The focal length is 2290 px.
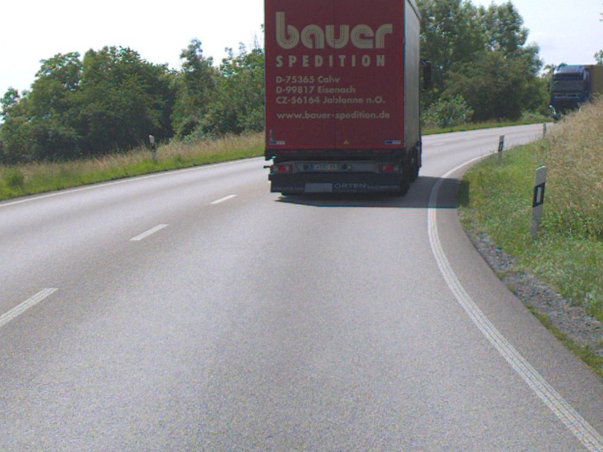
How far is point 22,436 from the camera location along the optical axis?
430 inches

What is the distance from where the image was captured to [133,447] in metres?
10.7

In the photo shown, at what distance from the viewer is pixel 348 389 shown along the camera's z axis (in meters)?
12.9

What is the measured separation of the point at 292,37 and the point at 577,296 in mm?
21162

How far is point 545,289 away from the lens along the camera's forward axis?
818 inches

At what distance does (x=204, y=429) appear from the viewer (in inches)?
446

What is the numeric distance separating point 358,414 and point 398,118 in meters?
28.7

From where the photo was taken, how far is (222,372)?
45.2ft

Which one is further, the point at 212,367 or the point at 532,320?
the point at 532,320

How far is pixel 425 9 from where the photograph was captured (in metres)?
39.9

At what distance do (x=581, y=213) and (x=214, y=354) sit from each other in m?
12.9

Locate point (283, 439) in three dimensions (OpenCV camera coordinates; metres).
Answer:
(-0.09, 1.00, 10.85)

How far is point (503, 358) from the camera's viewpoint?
14.8 meters

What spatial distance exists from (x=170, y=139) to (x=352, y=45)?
25078 millimetres

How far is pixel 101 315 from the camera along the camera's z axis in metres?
17.6

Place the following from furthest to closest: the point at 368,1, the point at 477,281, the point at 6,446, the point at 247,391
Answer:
1. the point at 368,1
2. the point at 477,281
3. the point at 247,391
4. the point at 6,446

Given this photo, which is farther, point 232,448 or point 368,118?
point 368,118

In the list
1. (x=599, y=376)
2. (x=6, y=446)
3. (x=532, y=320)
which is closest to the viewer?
(x=6, y=446)

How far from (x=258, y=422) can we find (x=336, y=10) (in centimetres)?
2926

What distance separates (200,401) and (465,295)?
7.50m

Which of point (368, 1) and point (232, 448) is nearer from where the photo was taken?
point (232, 448)

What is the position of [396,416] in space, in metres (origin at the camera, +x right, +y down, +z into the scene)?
(0.49, 0.98, 11.83)

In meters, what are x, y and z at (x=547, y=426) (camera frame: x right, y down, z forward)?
(1.23, 1.00, 11.57)
